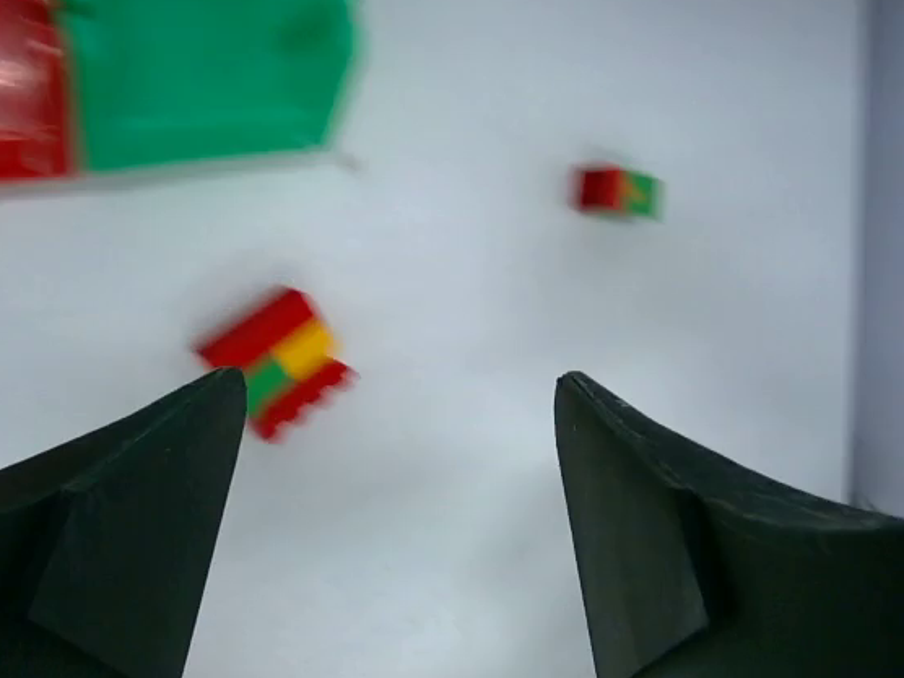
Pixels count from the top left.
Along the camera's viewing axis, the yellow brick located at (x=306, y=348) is 340 mm out.
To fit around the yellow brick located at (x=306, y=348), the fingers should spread 30 mm.
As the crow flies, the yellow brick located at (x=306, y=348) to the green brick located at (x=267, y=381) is 26 mm.
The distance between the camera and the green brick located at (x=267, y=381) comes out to 331 mm.
